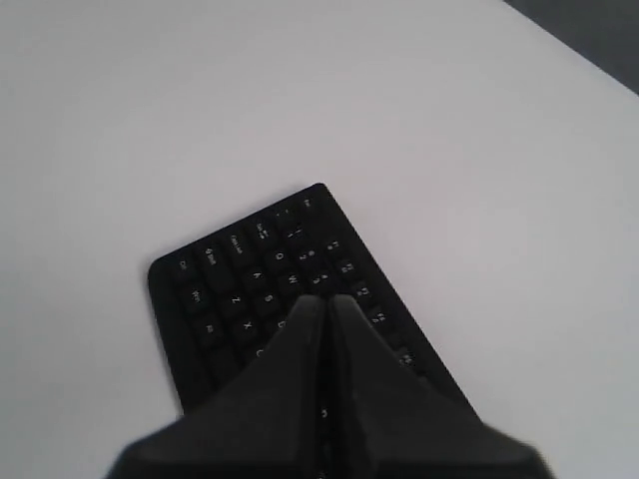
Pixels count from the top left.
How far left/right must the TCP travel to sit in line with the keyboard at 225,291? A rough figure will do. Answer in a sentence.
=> Measured left/right from the fingertips, the keyboard at 225,291 sits 60 mm to the left.
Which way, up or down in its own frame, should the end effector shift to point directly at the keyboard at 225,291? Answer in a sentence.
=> For pointing at the keyboard at 225,291, the required vertical shift in gripper coordinates is down.
